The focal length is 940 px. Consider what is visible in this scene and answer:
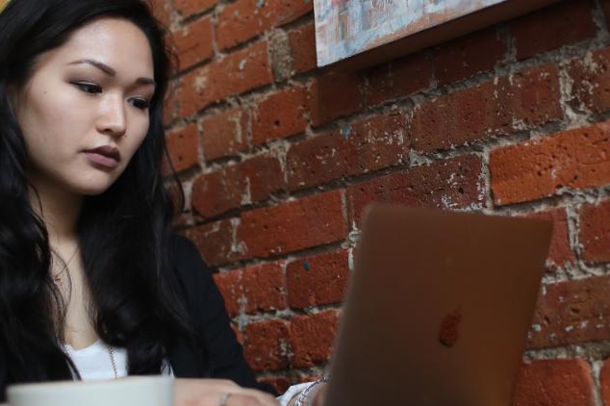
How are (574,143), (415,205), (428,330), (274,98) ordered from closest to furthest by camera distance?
1. (428,330)
2. (574,143)
3. (415,205)
4. (274,98)

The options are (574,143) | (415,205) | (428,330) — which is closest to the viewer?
(428,330)

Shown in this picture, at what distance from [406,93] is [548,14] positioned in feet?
0.89

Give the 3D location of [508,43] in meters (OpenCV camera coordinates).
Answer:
(0.28, -0.22, 1.26)

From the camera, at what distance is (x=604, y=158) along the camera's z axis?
1148 millimetres

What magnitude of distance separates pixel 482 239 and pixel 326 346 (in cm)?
58

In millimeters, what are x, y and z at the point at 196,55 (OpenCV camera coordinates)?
(-211, -289, 1845)

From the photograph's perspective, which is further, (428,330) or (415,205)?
(415,205)

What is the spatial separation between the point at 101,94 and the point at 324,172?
0.37 m

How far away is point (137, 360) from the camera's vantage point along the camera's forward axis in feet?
4.88

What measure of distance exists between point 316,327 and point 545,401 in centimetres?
45

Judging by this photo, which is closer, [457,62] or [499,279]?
[499,279]

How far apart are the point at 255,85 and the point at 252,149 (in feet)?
0.38

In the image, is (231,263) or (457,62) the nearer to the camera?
(457,62)

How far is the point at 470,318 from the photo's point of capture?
103 centimetres

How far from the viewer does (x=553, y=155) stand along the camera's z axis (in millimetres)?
1205

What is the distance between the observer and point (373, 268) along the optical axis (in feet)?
2.81

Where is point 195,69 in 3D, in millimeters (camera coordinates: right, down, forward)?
(-213, -261, 1849)

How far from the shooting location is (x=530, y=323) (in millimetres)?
1163

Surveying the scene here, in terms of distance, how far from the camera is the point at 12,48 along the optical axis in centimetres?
151

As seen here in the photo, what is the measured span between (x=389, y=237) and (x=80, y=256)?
931mm

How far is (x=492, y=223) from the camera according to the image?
1011mm

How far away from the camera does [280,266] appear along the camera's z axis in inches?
64.0
